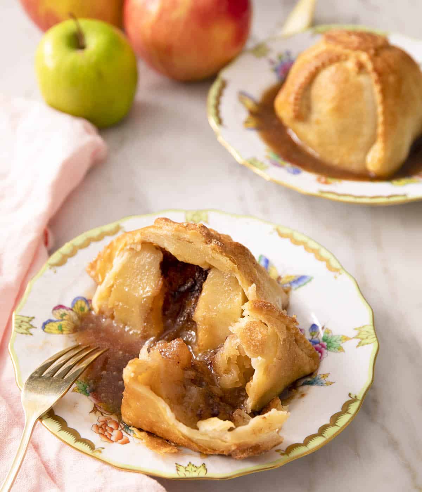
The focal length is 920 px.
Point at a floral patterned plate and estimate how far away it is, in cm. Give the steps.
Location: (307, 301)
Edge pixels: (9, 348), (376, 343)
Size in the image = √((376 - 9)² + (348 - 343)²) = 367 px
Real size ≈ 19.2 cm
Depth = focal length · real size / size in the image = 920 · 19.2 / 367 = 48.1 cm
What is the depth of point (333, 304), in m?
0.502
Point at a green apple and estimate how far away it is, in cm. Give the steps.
Location: (87, 71)
Edge pixels: (51, 27), (125, 115)
Size in the image = √((125 - 51)² + (115 - 27)²) = 115 px
Real size ≈ 8.2 cm
Depth = focal length · real size / size in the image = 920 · 8.2 / 115 = 65.6 cm
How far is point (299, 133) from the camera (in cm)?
64.7
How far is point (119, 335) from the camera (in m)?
0.498
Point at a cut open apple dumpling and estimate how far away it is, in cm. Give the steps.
Location: (201, 338)
Edge pixels: (142, 230), (262, 451)
Size in the image = √((262 - 142)² + (451 - 230)²) = 251 px
Real size ≈ 12.7 cm
Depth = focal length · real size / size in the image = 920 · 12.7 / 251 = 46.5 cm
